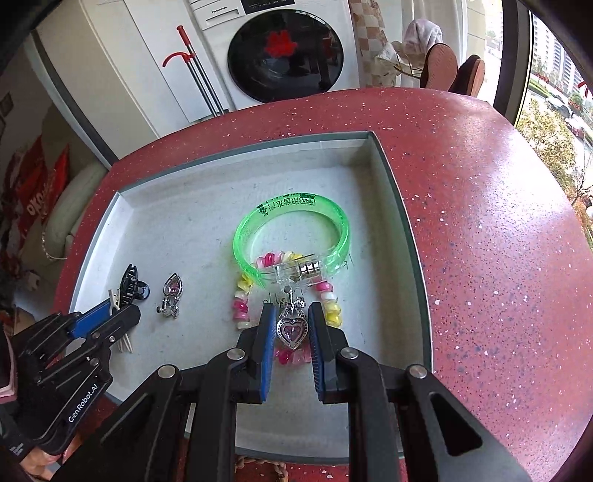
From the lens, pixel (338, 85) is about 32.4 inches away.
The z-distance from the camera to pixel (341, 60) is 27.6 inches.
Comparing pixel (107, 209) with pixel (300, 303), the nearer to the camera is pixel (300, 303).
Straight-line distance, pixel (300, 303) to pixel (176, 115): 45.4 inches.
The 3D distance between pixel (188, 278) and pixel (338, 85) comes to 42.1 inches.
